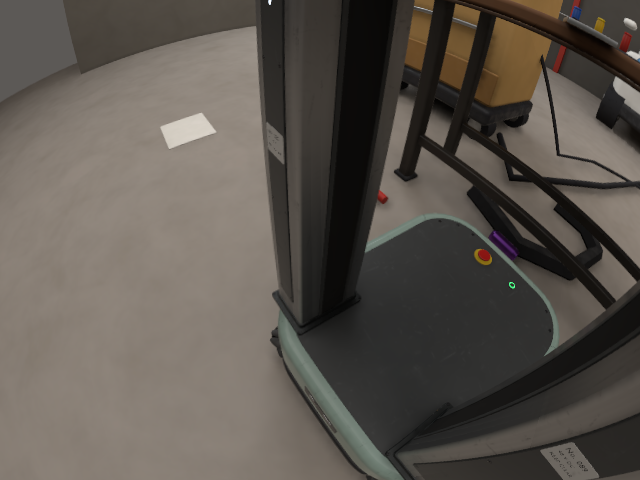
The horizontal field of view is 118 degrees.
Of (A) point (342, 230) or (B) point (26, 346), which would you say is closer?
(A) point (342, 230)

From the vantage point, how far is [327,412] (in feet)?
1.484

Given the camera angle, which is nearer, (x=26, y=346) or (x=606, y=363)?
(x=606, y=363)

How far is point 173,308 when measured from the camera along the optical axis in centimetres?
82.3

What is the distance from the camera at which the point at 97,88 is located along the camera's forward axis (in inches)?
83.47

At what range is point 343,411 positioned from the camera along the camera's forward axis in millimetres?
442

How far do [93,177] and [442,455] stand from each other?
166.7 centimetres

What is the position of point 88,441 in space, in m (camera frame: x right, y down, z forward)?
(-0.609, 0.530, 0.530)

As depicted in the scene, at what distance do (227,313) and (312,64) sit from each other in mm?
750

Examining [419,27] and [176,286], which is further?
[419,27]

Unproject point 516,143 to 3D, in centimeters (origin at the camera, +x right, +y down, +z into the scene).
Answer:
(122.7, -60.2, 160.2)

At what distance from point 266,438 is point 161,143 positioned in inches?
56.02

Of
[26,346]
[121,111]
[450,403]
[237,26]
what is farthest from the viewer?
[237,26]

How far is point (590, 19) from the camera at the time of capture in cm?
271.9

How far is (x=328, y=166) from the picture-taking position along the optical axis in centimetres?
29.7

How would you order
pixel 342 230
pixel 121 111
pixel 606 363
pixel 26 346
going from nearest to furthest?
pixel 606 363, pixel 342 230, pixel 26 346, pixel 121 111

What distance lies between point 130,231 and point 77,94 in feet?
7.769

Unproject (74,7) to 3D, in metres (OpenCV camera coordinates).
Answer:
(-2.768, -2.621, 1.984)

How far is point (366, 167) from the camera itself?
1.086 feet

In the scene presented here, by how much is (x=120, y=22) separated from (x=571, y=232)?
4550 mm

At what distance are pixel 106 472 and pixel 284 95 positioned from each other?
2.959 feet

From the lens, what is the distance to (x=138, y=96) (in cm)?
186.7

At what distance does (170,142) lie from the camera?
4.584 ft
